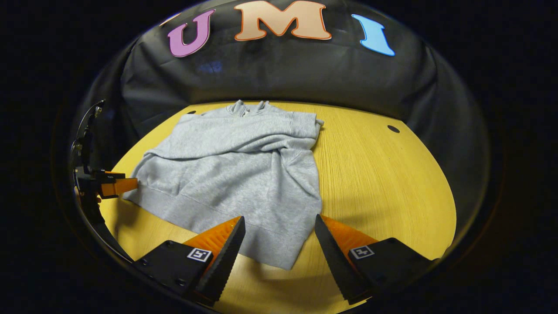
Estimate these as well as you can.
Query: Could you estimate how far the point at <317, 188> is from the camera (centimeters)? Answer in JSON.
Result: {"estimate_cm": 20.5}
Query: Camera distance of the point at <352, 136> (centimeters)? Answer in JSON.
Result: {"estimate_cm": 33.5}
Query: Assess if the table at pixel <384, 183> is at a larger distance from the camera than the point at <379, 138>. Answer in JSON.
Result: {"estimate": false}
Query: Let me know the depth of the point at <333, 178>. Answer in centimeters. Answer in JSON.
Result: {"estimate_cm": 23.0}
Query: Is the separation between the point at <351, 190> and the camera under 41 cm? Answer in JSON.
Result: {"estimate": true}
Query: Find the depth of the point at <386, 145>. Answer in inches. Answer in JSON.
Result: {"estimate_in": 12.0}
